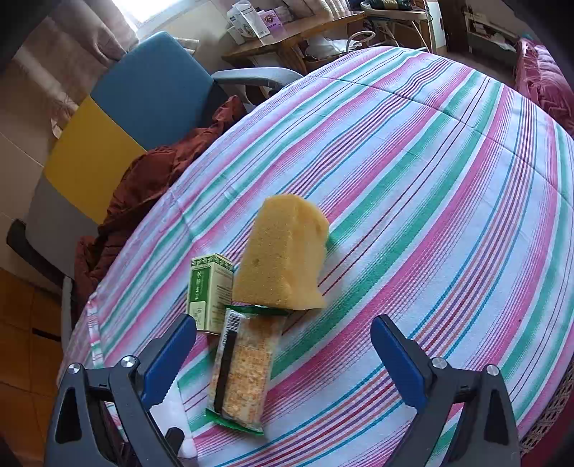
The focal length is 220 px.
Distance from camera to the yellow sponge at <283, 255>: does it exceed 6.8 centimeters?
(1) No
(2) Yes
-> (2) Yes
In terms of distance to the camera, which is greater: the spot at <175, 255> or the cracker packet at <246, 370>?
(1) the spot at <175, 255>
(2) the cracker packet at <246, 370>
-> (1) the spot at <175, 255>
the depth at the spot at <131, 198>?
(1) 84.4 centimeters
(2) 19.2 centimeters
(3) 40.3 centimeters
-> (3) 40.3 centimeters
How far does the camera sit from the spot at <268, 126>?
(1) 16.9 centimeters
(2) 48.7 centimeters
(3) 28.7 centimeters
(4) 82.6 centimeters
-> (3) 28.7 centimeters
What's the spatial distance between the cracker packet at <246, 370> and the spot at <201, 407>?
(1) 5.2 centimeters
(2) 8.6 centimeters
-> (2) 8.6 centimeters
